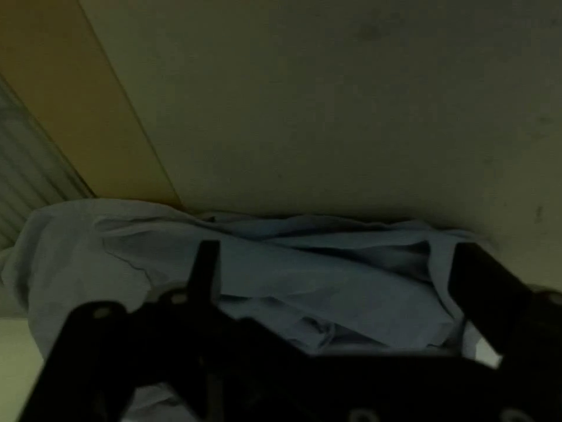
distant one of point <458, 157>, point <243, 278> = point <243, 278>
camera range to point <237, 288> (cm) = 25.6
point <399, 19> camera range (cm) = 14.2
point <148, 70> depth value (cm) = 16.3
range to point <400, 77> (cm) = 16.1
point <413, 122> z distance from camera (cm) = 18.0
